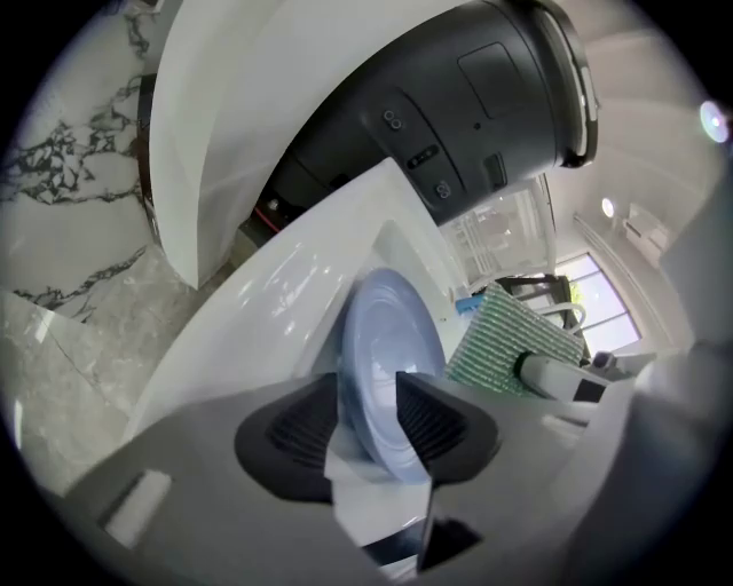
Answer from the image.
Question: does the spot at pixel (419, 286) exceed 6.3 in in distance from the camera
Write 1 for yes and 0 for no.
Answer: 1

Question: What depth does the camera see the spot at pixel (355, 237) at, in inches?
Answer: The estimated depth of the spot at pixel (355, 237) from the camera is 5.9 in.

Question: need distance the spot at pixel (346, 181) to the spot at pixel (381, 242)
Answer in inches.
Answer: The 3D distance between the spot at pixel (346, 181) and the spot at pixel (381, 242) comes to 10.7 in.

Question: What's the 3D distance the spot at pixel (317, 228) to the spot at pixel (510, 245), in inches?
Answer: The distance from the spot at pixel (317, 228) to the spot at pixel (510, 245) is 34.9 in.

